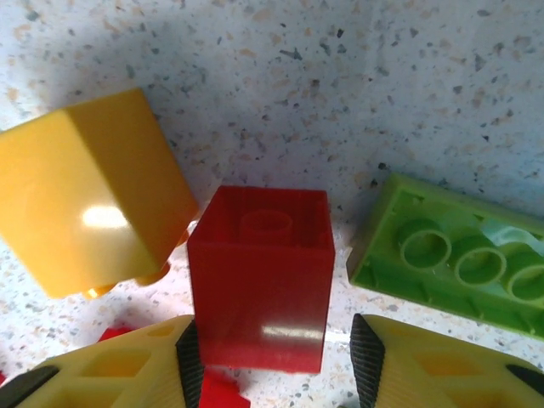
At which pixel can you see the green oblong lego, and how far away, in inches?
455,255, 4 in
Locate a square red lego with one point.
259,280
How far away from the viewer does the yellow lego at 89,191 sit? No need to be exact.
About 3 in
